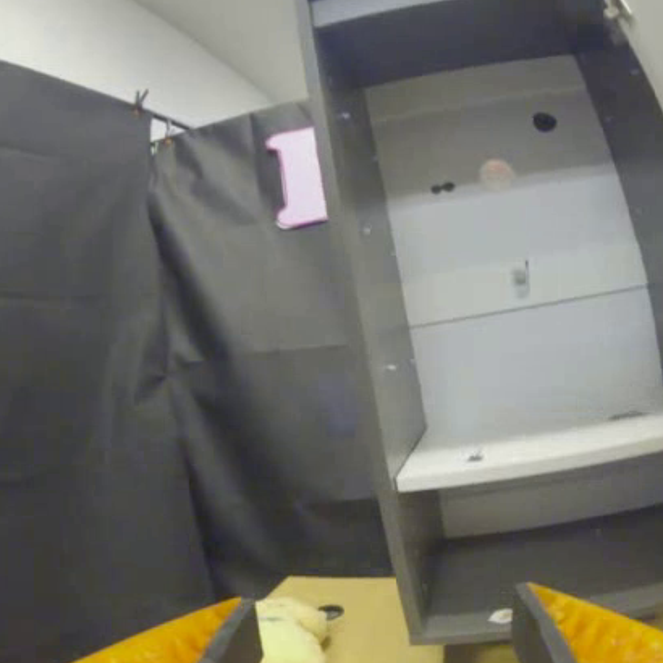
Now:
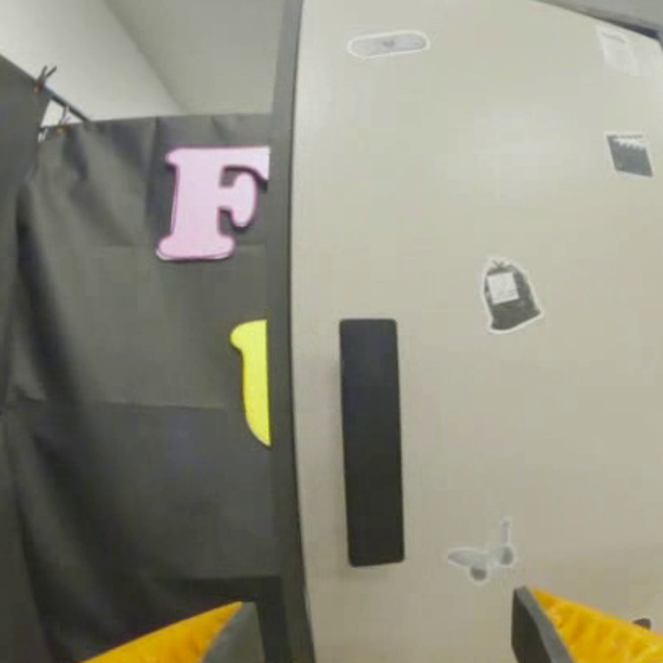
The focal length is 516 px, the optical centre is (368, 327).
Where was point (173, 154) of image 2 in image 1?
[272, 140]
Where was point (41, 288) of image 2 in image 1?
[183, 271]
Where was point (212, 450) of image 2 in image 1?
[347, 380]
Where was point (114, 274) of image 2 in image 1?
[243, 248]
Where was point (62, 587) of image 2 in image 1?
[225, 524]
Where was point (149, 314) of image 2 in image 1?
[279, 276]
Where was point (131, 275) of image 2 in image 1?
[259, 247]
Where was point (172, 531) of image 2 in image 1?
[321, 457]
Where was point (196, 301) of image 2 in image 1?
[317, 258]
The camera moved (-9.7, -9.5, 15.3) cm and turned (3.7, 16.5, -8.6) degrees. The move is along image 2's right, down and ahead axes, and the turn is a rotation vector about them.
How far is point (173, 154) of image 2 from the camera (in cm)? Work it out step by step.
In image 1: (272, 140)
Lens distortion: too large to triangulate
Depth ≈ 124.0 cm
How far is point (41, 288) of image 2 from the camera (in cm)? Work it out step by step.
In image 1: (183, 271)
Lens distortion: too large to triangulate
Depth ≈ 105.1 cm
